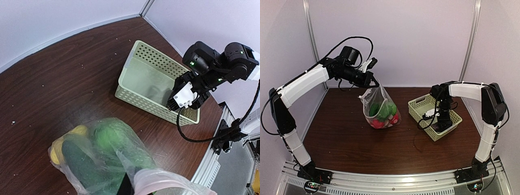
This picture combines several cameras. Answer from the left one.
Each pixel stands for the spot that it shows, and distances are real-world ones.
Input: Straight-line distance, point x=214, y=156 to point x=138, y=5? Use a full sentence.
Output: The Euclidean distance from point x=214, y=156 to point x=138, y=5 measures 84cm.
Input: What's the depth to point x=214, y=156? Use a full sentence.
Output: The distance from the camera to point x=214, y=156 is 51cm.
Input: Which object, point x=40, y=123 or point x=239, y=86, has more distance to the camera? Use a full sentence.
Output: Of the pair point x=40, y=123 and point x=239, y=86, the one farther out is point x=239, y=86.
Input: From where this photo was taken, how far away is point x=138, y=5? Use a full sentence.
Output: Seen from the camera, point x=138, y=5 lies at a depth of 61cm.
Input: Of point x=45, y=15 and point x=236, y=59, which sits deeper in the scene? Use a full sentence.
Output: As for point x=45, y=15 and point x=236, y=59, the farther away is point x=45, y=15.
